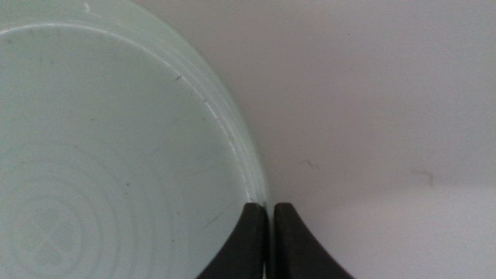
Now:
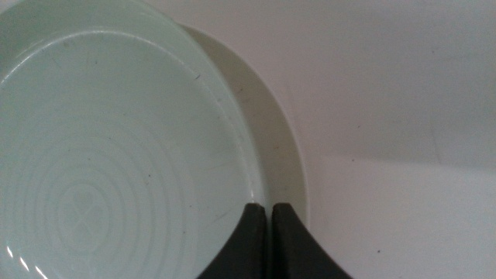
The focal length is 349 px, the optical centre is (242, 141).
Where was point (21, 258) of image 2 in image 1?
out of view
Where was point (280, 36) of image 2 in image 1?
out of view
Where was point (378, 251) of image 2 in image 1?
out of view
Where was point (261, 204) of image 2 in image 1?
moved
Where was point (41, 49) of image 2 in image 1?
out of view
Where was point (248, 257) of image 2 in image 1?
on the gripper
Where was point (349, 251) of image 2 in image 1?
out of view
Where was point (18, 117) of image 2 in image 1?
out of view
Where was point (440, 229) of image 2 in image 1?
out of view
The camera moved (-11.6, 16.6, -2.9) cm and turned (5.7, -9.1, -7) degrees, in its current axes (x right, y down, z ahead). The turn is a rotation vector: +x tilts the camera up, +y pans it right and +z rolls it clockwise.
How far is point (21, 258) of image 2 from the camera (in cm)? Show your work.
Match in image 1: out of view, so can't triangulate
Estimated depth ~ 17.5 cm
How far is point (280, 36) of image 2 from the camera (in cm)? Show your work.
Match in image 1: out of view, so can't triangulate
Estimated depth ~ 16.8 cm
